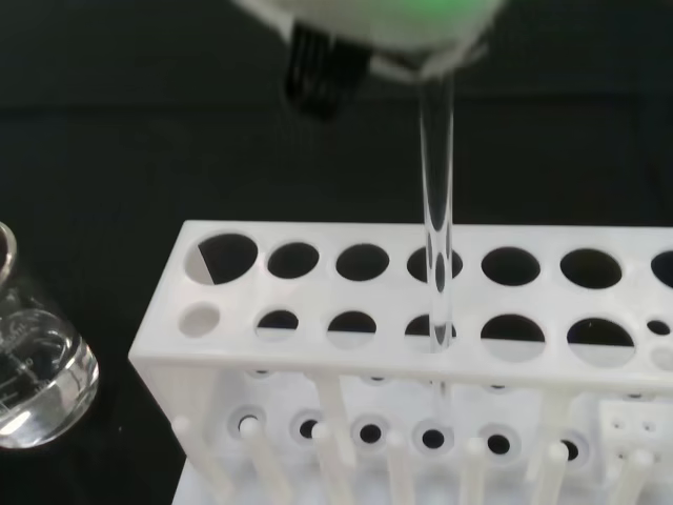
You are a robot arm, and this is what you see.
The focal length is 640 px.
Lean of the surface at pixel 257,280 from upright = 88°
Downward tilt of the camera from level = 48°
